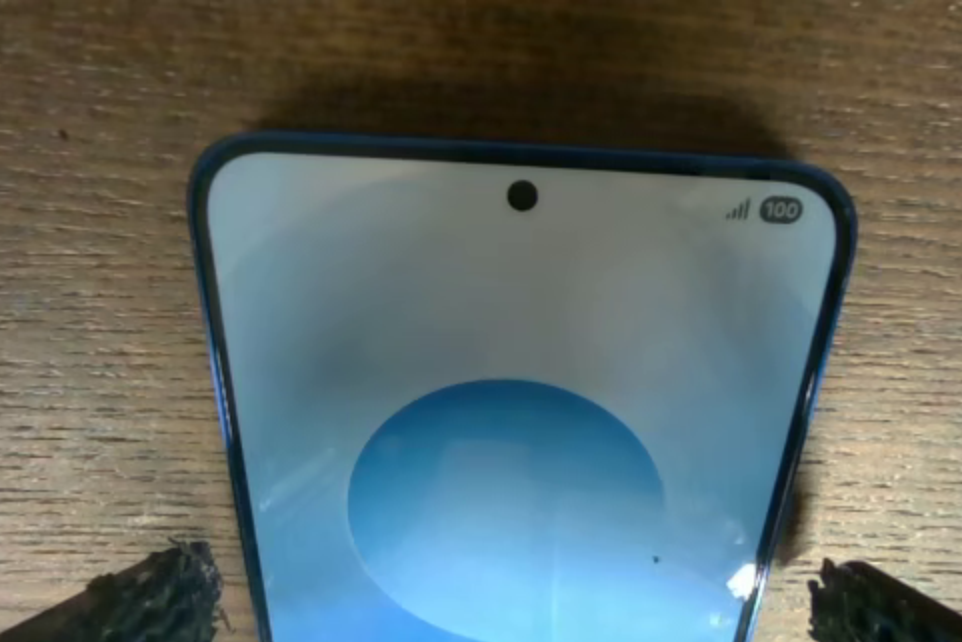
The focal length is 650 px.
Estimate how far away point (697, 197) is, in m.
0.072
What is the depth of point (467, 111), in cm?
7.7
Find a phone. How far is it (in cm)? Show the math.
Position in the image: (519, 321)
Endpoints: (223, 426), (805, 426)
Span in the image = 805 - 223 = 582 px
Real span: about 7.6 cm
Depth = focal length * real span / span in the image = 650 * 7.6 / 582 = 8.5 cm
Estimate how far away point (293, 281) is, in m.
0.076
